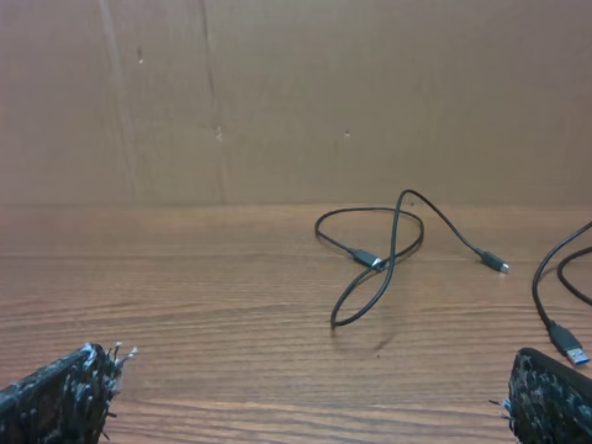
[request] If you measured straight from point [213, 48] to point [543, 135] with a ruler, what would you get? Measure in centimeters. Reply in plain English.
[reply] Close to 49 centimeters.
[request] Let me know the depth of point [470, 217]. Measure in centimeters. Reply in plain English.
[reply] I'd estimate 57 centimeters.
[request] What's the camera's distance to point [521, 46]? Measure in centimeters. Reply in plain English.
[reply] Approximately 51 centimeters.
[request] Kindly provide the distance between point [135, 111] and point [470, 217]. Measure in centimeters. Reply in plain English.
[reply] 52 centimeters or so.
